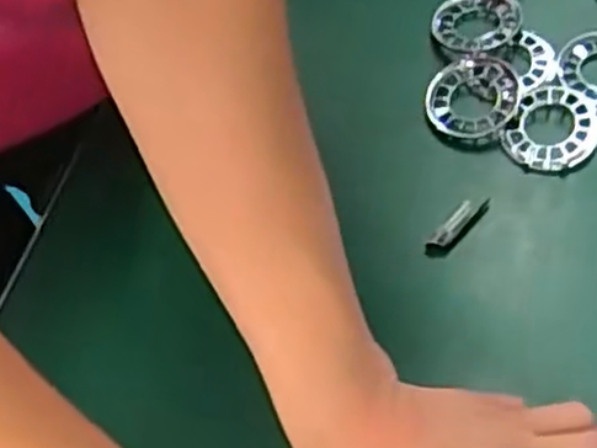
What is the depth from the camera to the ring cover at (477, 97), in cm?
55.9
